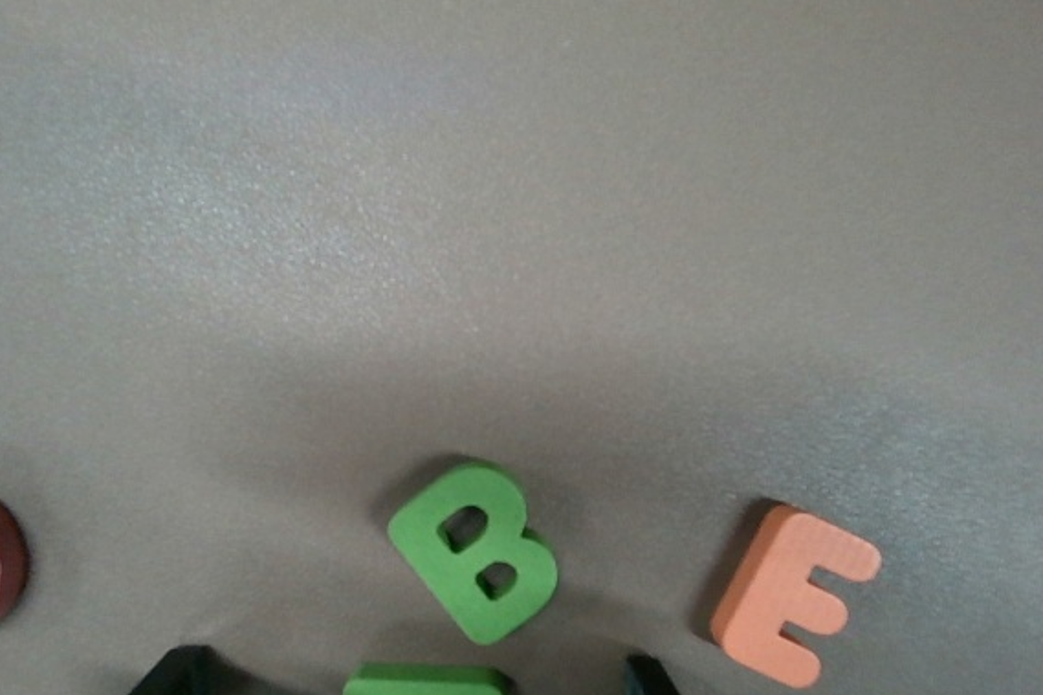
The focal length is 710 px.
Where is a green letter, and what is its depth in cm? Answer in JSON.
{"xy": [490, 611], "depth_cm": 13.3}
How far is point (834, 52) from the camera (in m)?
0.13
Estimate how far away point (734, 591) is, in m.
0.14
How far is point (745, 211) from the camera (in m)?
0.13
